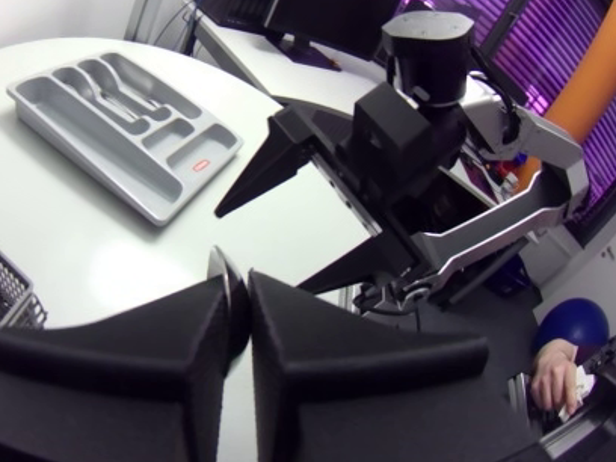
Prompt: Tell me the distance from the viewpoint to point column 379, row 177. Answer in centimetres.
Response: It's 22.1 cm away.

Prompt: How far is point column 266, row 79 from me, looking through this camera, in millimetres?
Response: It's 981 mm away.

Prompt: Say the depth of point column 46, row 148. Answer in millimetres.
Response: Close to 398 mm.

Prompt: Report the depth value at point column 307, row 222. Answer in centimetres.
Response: Close to 63.0 cm.

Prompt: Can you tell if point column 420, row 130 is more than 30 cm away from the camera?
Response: no

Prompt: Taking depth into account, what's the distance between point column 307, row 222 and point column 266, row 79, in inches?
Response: The distance is about 23.0 in.

